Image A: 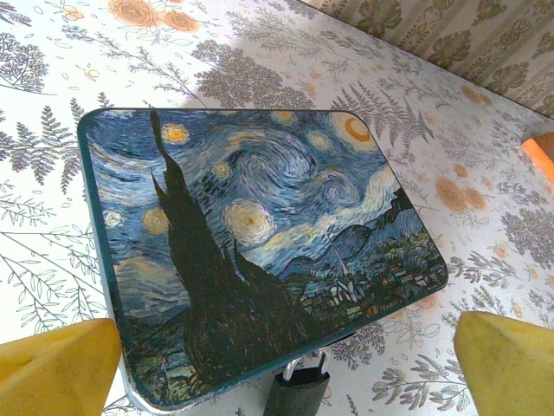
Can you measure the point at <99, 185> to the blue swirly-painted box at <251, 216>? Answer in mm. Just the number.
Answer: 64
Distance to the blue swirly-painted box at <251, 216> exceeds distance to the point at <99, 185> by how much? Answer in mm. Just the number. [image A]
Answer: 23
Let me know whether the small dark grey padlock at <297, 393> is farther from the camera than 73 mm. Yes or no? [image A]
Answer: Yes
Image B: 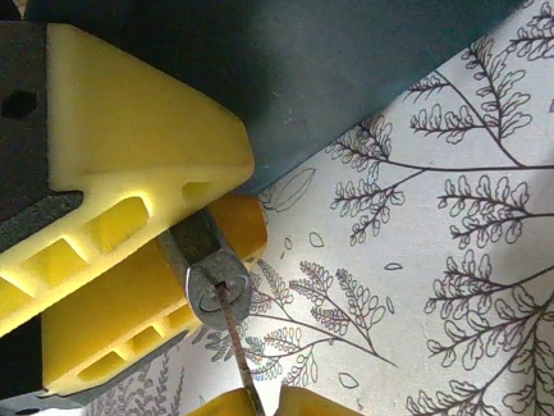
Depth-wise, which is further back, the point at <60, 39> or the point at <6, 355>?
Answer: point at <6, 355>
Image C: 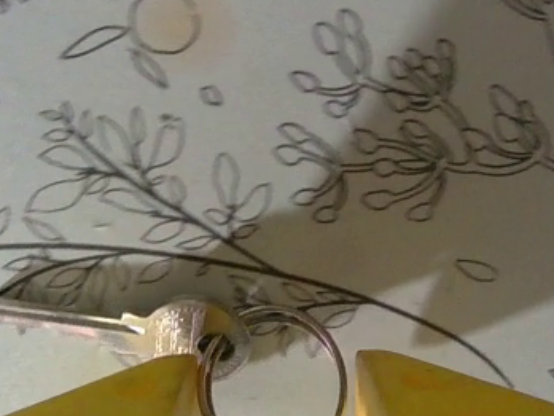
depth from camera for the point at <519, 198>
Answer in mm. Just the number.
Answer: 93
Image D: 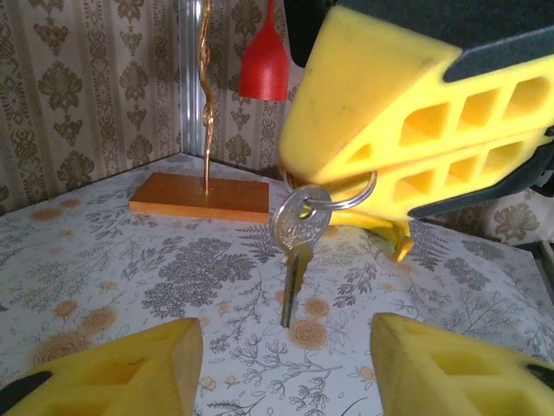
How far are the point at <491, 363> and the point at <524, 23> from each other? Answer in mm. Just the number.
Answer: 64
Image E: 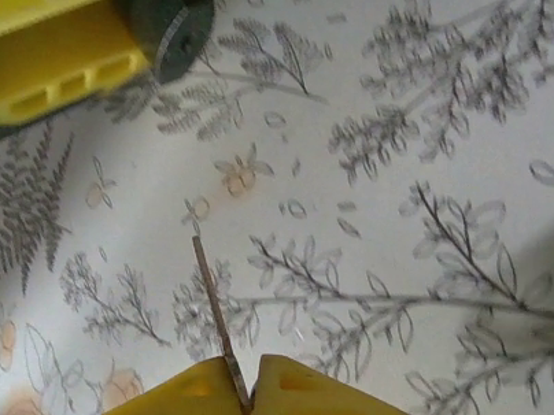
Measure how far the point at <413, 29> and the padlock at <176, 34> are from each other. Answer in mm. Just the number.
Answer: 50
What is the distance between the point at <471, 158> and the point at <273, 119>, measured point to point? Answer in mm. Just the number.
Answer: 49
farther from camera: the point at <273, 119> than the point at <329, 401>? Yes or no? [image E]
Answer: Yes
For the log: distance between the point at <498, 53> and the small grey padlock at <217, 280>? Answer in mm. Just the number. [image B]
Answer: 68
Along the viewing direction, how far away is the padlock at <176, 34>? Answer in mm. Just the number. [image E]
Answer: 113
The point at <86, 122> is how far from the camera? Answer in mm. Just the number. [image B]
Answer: 76
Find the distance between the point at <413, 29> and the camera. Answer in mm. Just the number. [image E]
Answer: 111
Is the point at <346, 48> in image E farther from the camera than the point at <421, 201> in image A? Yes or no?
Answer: No
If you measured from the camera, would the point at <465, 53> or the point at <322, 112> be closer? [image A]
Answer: point at <322, 112>
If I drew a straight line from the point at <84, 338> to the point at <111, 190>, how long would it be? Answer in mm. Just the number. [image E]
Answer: 46
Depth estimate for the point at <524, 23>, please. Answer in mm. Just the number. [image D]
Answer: 60
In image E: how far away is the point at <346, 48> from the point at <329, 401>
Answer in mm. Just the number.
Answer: 77
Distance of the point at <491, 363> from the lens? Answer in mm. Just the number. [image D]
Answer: 65
